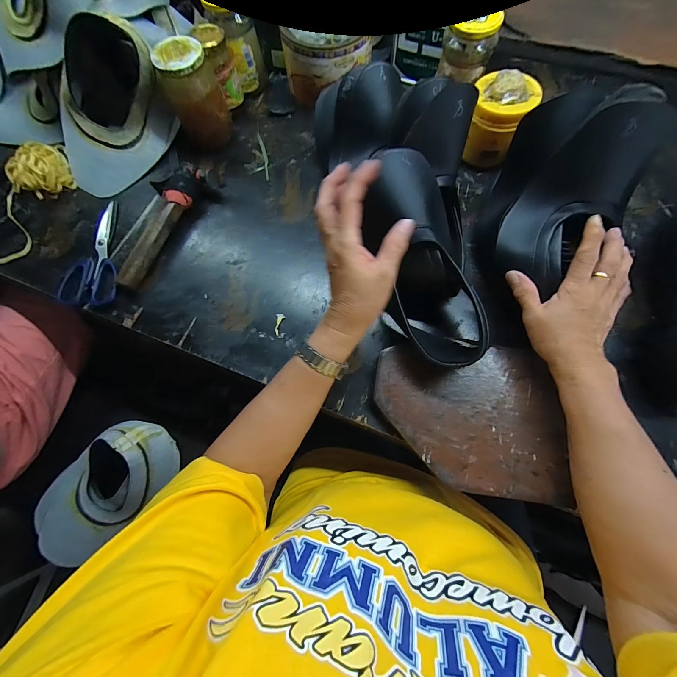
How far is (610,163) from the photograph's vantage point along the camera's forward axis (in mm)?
301

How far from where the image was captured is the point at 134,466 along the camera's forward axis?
40.7 cm

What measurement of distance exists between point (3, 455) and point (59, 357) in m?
0.180

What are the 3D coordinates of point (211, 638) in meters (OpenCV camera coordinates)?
(-0.066, 0.157, 0.153)

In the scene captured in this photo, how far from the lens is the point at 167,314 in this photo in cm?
41.9

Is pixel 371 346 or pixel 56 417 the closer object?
pixel 371 346

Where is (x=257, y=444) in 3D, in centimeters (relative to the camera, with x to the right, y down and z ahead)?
(-7.8, 10.2, 28.3)

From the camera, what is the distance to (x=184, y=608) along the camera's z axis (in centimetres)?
16.0

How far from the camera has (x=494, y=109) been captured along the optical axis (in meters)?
0.403

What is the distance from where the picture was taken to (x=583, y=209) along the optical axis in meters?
0.322

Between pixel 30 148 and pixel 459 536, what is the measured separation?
0.794m

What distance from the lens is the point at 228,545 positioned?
0.693ft

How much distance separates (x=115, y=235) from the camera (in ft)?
1.510

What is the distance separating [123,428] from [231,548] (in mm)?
305

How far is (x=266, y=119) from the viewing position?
1.722ft

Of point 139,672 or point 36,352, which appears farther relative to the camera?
point 36,352

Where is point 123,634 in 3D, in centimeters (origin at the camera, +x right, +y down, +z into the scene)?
(-10.6, 14.6, 14.4)

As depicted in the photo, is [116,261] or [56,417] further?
[56,417]

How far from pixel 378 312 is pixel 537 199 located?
0.248 m

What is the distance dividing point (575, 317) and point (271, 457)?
346mm

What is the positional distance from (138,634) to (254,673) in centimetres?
6.2

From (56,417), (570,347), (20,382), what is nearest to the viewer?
(570,347)

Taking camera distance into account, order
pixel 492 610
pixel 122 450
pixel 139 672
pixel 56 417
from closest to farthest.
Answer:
1. pixel 139 672
2. pixel 492 610
3. pixel 122 450
4. pixel 56 417
